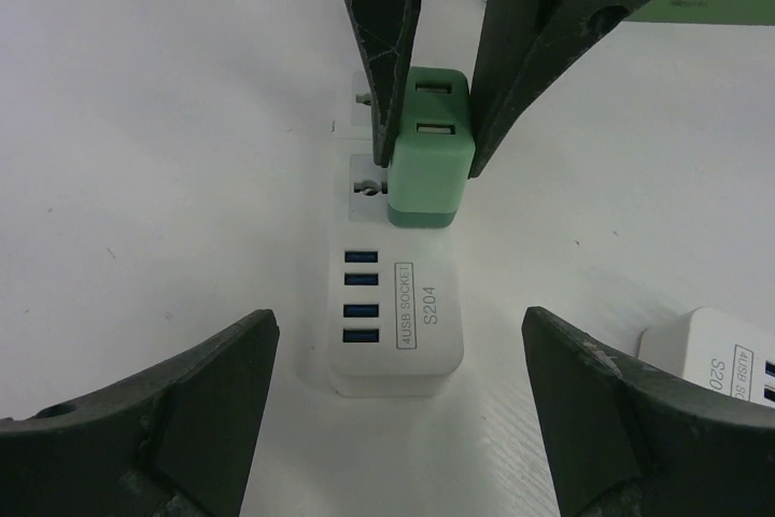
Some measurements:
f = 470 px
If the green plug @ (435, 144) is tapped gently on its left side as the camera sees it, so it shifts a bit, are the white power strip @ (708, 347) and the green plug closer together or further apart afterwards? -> closer together
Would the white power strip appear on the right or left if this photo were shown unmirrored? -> right
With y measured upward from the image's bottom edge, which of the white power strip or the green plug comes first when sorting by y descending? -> the green plug
